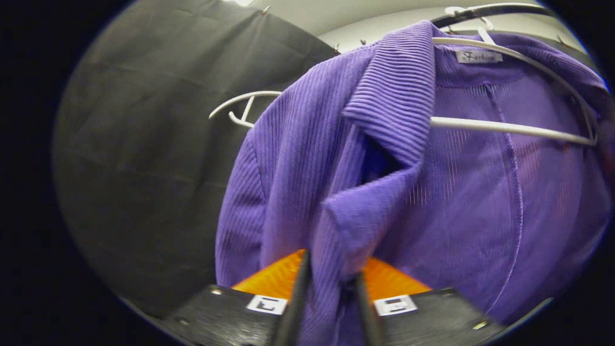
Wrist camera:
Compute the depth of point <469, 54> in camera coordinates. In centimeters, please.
~9.2 cm.
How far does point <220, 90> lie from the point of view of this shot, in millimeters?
~613 mm.
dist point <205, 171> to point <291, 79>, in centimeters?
~59.6 cm.
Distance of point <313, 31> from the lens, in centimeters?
~224.6 cm.
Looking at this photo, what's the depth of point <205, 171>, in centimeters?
~60.1 cm.
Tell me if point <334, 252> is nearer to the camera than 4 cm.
No.
